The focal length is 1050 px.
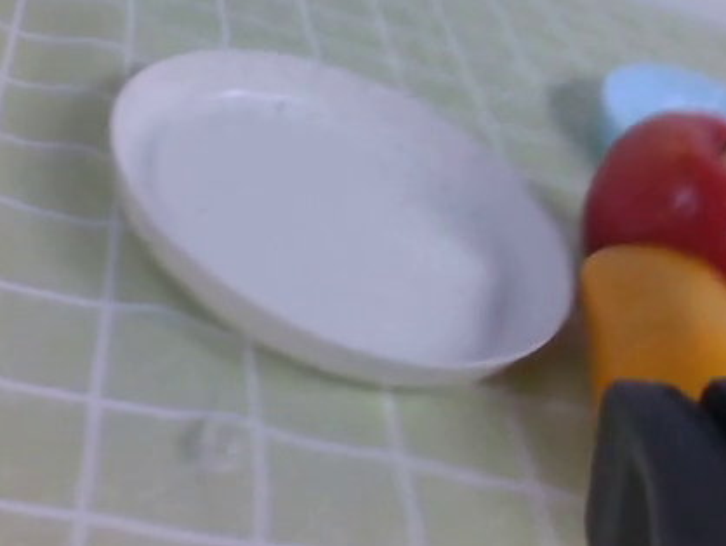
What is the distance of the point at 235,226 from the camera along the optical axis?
1.230ft

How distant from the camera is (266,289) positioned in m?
0.36

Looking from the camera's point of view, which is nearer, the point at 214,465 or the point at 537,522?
the point at 214,465

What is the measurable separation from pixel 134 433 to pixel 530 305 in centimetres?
17.2

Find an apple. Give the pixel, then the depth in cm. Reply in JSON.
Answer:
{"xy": [686, 193], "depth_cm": 41.1}

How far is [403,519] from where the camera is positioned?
0.30 meters

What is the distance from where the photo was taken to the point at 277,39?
51.4 centimetres

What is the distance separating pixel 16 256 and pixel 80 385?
54 mm

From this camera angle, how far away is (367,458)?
317mm

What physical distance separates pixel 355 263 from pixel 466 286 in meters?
0.05

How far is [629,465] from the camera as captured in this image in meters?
0.10

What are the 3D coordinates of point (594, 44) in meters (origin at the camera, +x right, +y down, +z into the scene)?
(0.147, -0.146, 0.683)

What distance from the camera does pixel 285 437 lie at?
30.8 centimetres

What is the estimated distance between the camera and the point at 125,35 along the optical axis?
45.4 centimetres

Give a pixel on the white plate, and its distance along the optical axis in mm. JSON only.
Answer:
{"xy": [327, 211], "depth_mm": 408}

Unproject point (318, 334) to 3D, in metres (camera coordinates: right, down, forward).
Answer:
(-0.013, 0.019, 0.317)

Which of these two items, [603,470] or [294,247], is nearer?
[603,470]

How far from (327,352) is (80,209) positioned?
0.10 metres

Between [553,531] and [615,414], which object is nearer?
[615,414]
